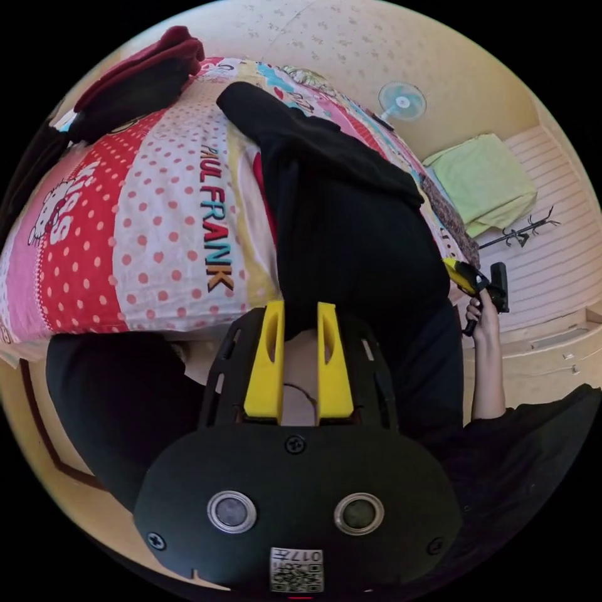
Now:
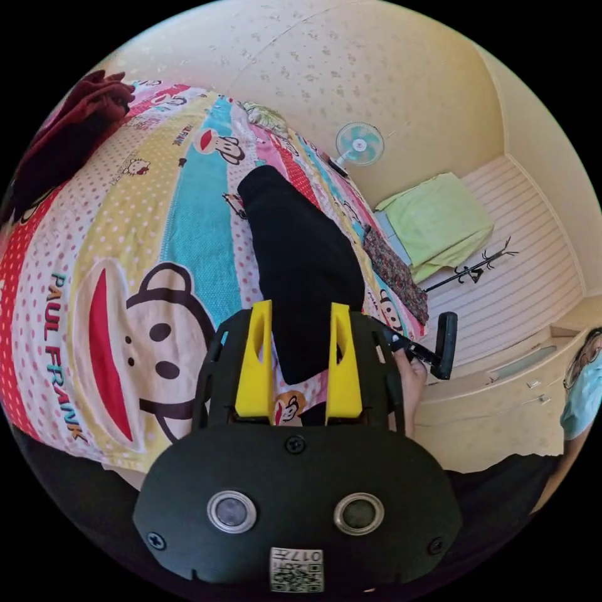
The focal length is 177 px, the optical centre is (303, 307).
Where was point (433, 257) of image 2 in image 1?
[481, 215]
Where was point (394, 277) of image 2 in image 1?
[450, 221]
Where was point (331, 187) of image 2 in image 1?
[384, 139]
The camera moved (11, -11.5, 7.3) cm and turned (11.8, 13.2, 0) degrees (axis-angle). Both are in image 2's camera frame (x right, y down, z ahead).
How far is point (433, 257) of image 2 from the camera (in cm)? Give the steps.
In image 1: (481, 215)
Lens distortion: too large to triangulate
Depth ≈ 149.2 cm
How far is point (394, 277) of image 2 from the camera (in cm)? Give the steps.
In image 1: (450, 221)
Lens distortion: too large to triangulate
Depth ≈ 69.4 cm
